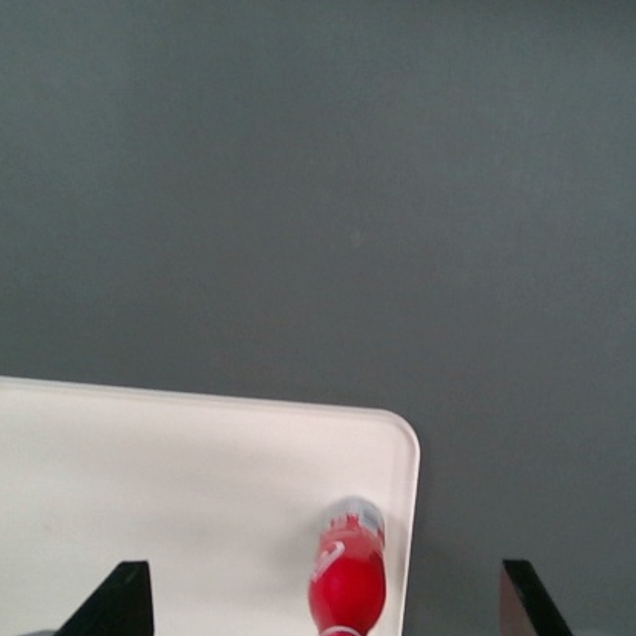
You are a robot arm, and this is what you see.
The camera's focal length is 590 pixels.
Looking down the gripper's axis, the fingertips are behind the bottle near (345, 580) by 8 in.
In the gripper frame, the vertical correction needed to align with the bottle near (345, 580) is 4 in down.
